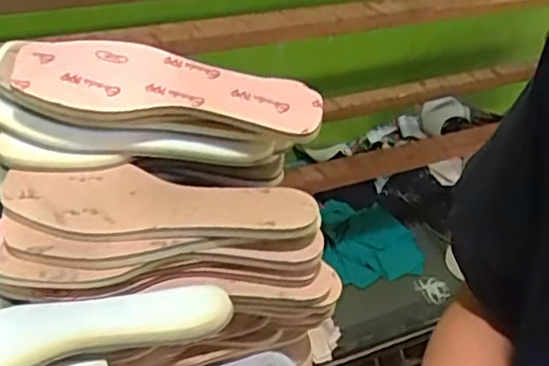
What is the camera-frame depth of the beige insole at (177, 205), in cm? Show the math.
Edges: (1, 199), (317, 203)
Actual size parallel to the image plane ≈ 25.0 cm
Apparent size = sqrt((317 - 1)^2 + (203 - 199)^2) = 316 px
Focal length ≈ 650 px
Distance from the camera = focal length * actual size / apparent size = 650 * 25.0 / 316 = 51.4 cm
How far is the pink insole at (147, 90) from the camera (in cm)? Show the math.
Edges: (11, 71), (322, 98)
Actual size parallel to the image plane ≈ 25.3 cm
Apparent size = sqrt((322 - 11)^2 + (98 - 71)^2) = 312 px
Distance from the camera = focal length * actual size / apparent size = 650 * 25.3 / 312 = 52.7 cm
